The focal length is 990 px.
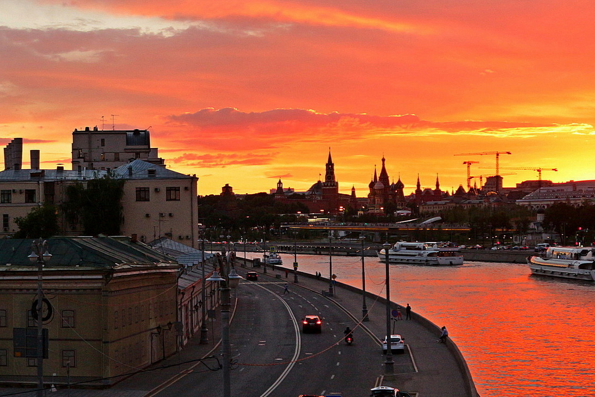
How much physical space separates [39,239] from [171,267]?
76.8ft

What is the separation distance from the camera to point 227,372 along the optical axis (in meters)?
25.1

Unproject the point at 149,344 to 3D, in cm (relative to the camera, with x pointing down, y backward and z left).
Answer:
(911, -6124, 923)

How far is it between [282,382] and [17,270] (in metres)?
16.2

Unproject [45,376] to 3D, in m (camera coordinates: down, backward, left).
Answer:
(9.90, -54.26, 14.02)

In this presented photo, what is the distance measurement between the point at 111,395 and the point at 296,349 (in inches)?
915

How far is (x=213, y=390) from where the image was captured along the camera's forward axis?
173ft

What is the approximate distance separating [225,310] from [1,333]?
3366 cm

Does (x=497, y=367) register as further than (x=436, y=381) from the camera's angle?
Yes

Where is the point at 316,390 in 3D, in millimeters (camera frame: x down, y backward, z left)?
(10359, -53714, -987)

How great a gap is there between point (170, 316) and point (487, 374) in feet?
73.9

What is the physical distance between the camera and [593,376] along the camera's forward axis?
70.1 meters

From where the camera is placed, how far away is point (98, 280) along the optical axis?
2103 inches

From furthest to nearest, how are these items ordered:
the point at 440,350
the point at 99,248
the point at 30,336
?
the point at 440,350 → the point at 99,248 → the point at 30,336

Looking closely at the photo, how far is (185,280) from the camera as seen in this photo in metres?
79.0

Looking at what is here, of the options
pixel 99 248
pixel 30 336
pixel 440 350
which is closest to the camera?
pixel 30 336

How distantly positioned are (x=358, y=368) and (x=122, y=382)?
15.4 metres

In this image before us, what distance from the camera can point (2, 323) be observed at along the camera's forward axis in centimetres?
5438

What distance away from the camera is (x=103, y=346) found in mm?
53370

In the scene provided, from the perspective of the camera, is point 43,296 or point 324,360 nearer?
point 43,296

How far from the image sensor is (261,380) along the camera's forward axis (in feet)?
187

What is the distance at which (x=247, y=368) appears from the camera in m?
61.8

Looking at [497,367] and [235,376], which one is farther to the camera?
[497,367]
